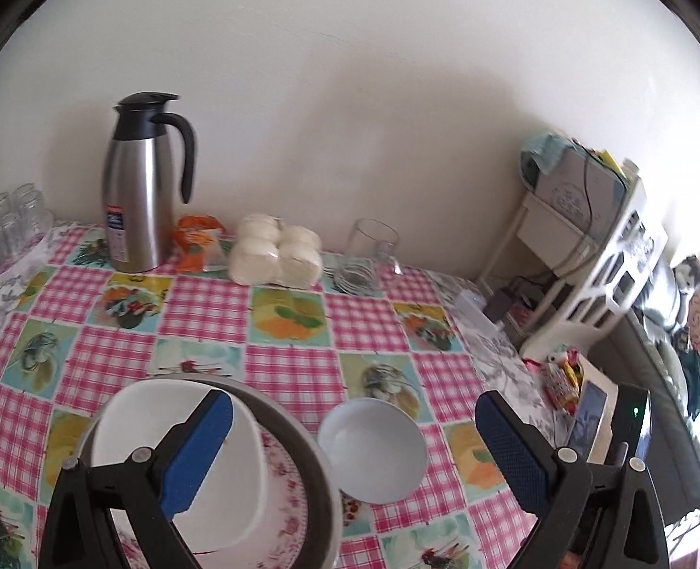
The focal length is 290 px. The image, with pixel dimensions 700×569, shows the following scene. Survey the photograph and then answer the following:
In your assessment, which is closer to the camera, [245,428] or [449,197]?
[245,428]

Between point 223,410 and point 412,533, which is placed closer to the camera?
point 223,410

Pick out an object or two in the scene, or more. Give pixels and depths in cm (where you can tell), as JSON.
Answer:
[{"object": "small white bowl", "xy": [372, 451], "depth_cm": 27.0}, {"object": "steel jug", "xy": [138, 182], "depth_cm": 31.4}, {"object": "glass mug", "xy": [370, 248]}, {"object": "white deep dish", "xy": [129, 439]}, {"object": "grey-rimmed plate", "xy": [313, 451], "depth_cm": 21.7}, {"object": "orange packet", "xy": [195, 239], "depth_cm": 42.4}]

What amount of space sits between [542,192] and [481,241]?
216mm

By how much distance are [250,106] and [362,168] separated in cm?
24.9

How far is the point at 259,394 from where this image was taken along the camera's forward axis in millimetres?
248

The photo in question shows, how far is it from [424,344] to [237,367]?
0.30 m

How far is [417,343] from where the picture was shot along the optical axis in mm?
463

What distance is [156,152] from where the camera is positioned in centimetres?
31.8

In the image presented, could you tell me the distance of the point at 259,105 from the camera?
16.92 inches

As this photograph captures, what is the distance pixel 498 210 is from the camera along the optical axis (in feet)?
2.15

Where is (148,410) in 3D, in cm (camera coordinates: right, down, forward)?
(-13.8, 8.2, 15.0)

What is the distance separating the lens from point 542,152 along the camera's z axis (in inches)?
18.24

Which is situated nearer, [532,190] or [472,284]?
[532,190]

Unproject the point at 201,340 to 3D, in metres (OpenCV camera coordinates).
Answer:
(-0.192, 0.069, 0.337)

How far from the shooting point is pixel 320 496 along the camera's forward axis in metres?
0.19

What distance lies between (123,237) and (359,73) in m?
0.47

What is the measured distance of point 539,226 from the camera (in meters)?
0.57
